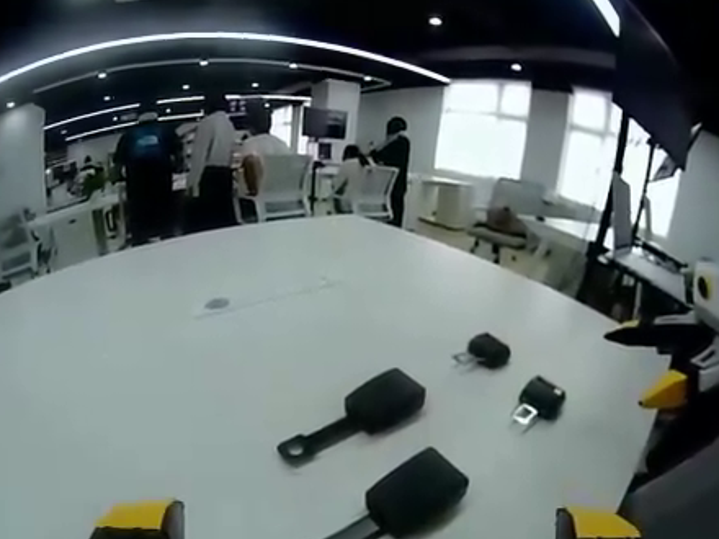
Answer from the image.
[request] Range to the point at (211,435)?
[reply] 29 cm
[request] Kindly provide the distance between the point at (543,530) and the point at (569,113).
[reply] 555 cm
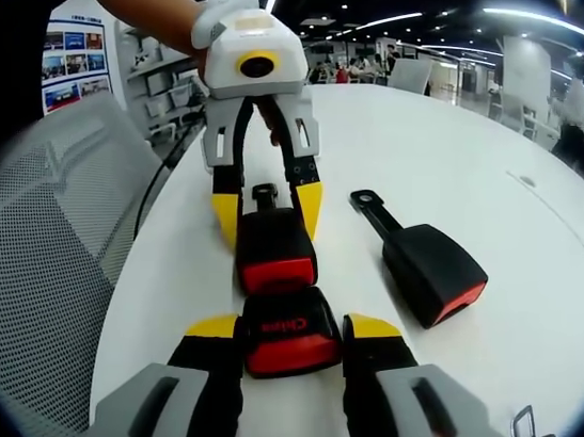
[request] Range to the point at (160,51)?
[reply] 162 cm
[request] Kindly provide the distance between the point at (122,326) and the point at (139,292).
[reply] 4 cm
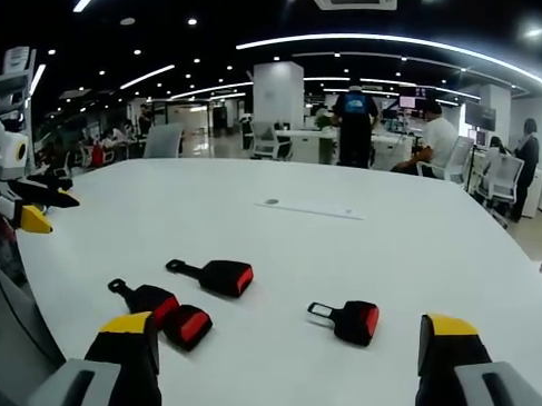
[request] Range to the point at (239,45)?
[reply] 394 cm
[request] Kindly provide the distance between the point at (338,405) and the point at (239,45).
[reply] 512 cm
